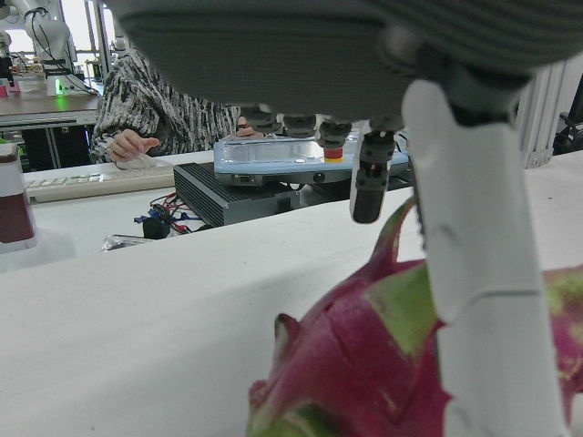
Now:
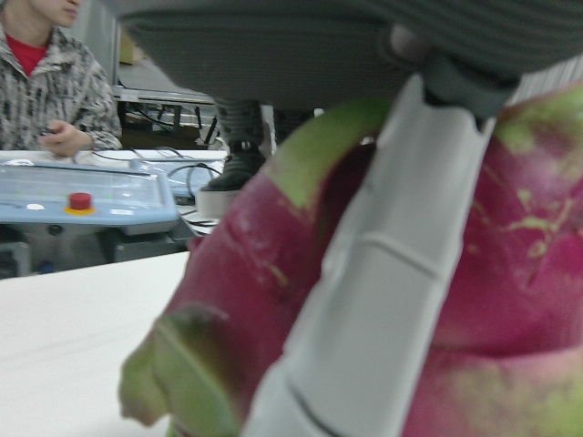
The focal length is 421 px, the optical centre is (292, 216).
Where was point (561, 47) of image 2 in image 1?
on the gripper
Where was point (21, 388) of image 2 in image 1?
hidden
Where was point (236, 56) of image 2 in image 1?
on the gripper
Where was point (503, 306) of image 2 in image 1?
out of view
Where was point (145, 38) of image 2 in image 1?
on the gripper
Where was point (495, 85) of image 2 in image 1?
on the gripper
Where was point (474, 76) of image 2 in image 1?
on the gripper
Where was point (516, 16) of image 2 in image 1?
on the gripper
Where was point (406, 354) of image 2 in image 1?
out of view
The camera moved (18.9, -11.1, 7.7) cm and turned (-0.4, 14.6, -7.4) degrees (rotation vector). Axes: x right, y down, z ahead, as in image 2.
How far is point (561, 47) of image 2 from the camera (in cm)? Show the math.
In image 1: it moves with the camera, so can't triangulate
Depth ≈ 7.0 cm
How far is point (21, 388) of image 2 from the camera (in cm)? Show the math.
In image 1: hidden, so can't triangulate
Depth ≈ 30.1 cm
